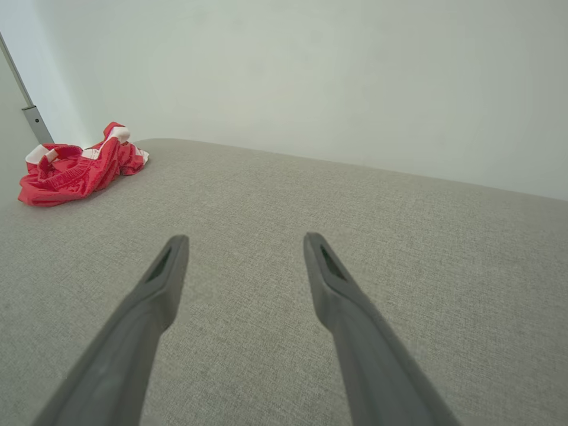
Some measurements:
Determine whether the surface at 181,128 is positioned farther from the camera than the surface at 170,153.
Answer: Yes.
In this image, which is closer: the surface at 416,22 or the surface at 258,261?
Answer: The nearer one is the surface at 258,261.
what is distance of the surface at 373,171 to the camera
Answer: 0.397 m from the camera.
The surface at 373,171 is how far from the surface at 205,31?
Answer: Roughly 0.488 m.
